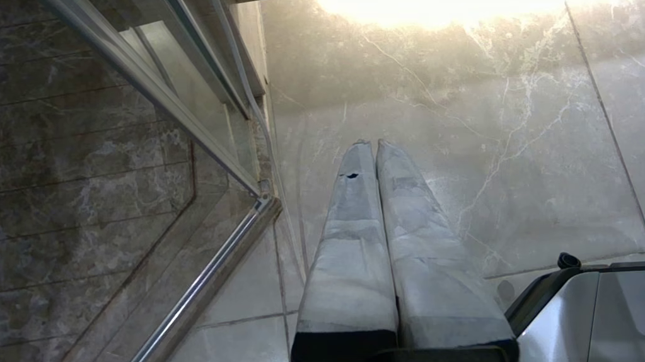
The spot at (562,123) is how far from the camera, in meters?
0.580m
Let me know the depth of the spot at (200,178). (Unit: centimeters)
58.2cm
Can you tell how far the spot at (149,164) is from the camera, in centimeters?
59.0cm
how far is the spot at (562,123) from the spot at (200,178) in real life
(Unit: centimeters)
52.8cm
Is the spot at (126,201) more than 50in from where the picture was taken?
no
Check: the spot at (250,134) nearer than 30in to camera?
yes
